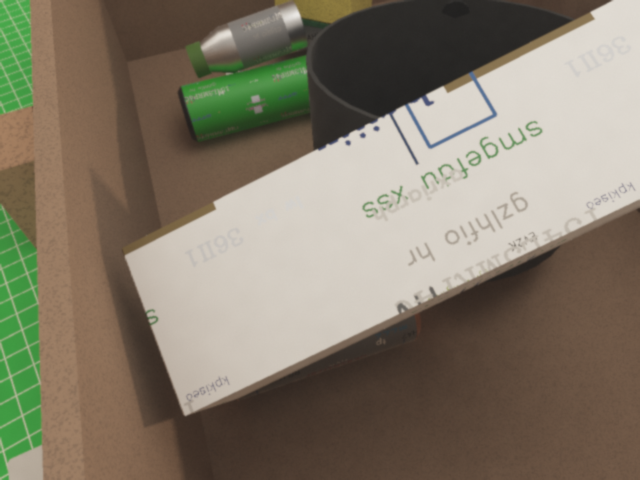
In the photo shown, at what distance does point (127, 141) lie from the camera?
0.416m

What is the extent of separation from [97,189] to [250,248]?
0.300 ft

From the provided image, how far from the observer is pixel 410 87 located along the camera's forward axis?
1.544 ft

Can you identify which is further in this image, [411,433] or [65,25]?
[411,433]

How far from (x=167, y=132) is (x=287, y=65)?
0.450ft

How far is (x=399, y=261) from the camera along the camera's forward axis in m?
0.206

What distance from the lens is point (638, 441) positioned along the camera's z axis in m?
0.344

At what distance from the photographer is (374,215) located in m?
0.211

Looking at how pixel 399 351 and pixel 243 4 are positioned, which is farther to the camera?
pixel 243 4

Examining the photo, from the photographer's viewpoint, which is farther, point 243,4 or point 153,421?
point 243,4

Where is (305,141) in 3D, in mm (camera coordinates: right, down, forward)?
(-14, -94, 524)

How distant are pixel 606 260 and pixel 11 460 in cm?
45.0

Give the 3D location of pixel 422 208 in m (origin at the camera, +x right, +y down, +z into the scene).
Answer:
(0.039, -0.012, 0.209)

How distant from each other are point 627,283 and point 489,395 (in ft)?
0.480

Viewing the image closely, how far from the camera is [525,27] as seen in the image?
413 millimetres

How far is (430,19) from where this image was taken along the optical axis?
0.434 m

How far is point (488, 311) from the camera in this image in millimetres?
405
